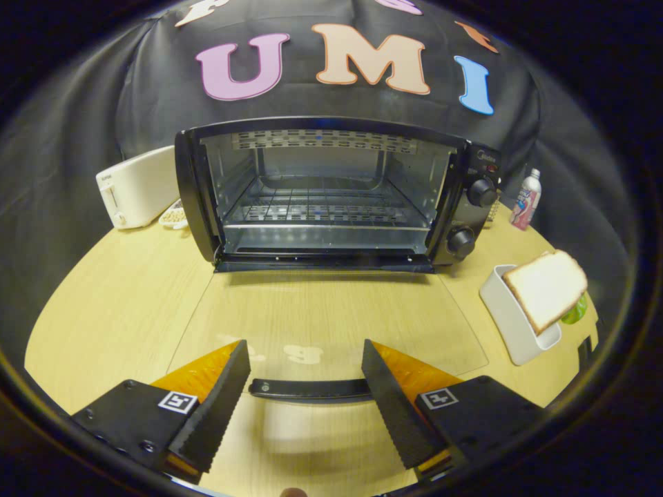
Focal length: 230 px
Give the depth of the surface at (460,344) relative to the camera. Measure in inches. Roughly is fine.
It's about 7in away.
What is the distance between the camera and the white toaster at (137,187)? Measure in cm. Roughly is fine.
Looks like 28cm.
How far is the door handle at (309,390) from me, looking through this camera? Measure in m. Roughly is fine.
I'd say 0.13m.
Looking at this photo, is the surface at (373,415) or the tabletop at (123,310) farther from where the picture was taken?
The tabletop at (123,310) is farther.
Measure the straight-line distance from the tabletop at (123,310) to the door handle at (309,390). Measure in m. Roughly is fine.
It comes to 0.23m.
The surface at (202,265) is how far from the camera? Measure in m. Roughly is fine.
The surface at (202,265) sits about 0.25m away.
